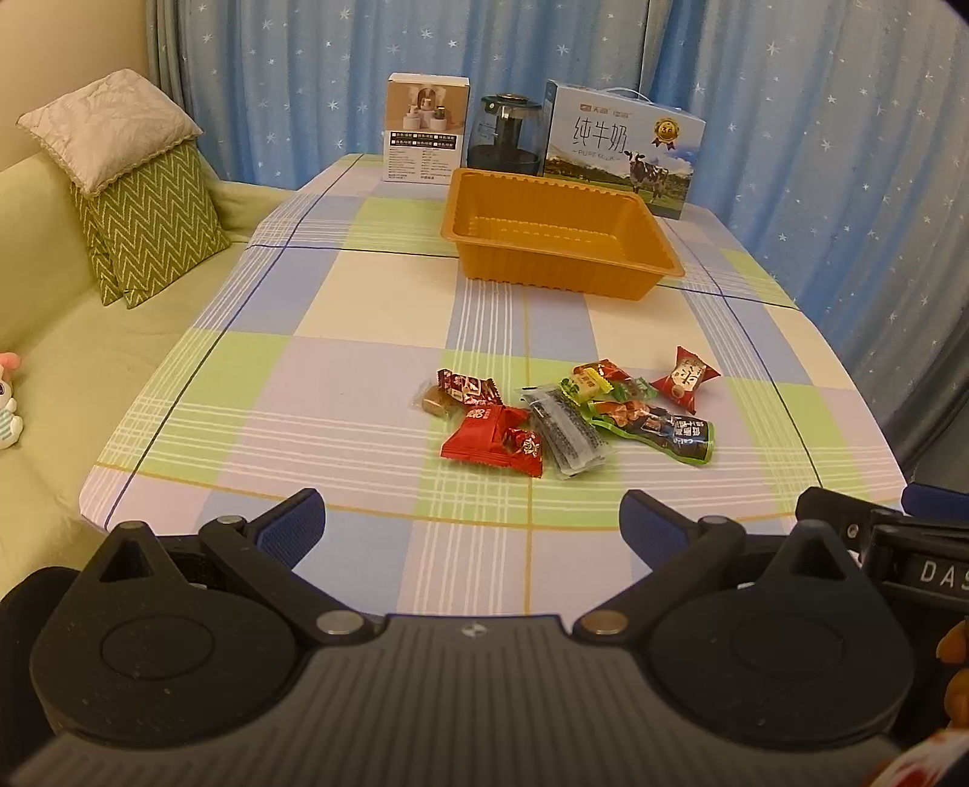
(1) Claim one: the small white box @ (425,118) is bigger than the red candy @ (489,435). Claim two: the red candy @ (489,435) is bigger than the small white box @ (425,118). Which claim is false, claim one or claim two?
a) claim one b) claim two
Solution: b)
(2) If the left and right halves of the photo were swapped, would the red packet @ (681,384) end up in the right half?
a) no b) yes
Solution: a)
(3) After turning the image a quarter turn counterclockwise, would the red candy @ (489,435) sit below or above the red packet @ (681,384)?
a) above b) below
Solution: b)
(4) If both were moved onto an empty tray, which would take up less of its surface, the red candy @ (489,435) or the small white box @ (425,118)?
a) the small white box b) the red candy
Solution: b)
